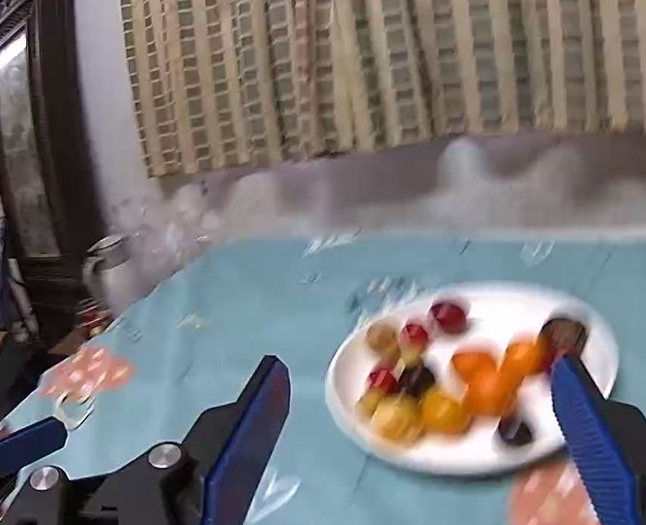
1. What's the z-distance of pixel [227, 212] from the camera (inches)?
Close to 57.1 inches.
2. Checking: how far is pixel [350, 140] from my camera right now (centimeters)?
103.8 centimeters, roughly.
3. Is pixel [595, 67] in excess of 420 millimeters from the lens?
yep
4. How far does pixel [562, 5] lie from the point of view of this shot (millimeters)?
Its depth is about 723 millimeters.
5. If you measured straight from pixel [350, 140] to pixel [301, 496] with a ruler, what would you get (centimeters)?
I get 84.9 centimeters.
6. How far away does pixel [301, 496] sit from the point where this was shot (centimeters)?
That's 32.9 centimeters.
